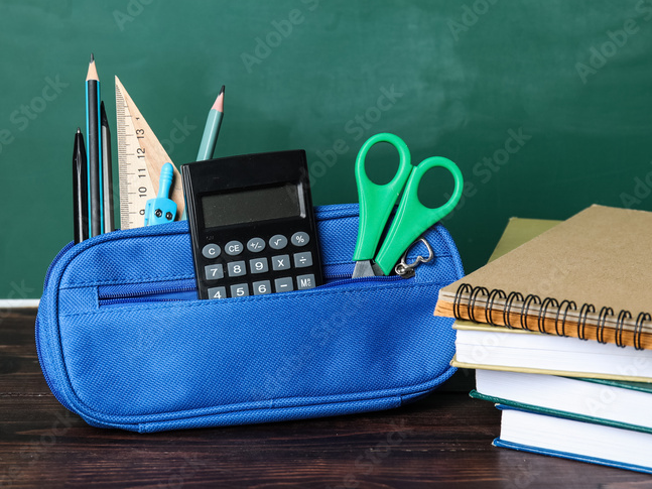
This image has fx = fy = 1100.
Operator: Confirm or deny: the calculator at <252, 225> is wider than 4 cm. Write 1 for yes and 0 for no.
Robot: 1
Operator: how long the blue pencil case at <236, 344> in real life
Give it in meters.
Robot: 0.199
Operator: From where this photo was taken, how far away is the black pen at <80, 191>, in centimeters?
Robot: 56.8
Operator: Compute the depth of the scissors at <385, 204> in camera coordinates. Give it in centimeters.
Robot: 55.3
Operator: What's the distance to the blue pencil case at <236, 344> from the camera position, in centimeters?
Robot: 52.2
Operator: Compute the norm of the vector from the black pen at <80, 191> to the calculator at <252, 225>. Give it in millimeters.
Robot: 95
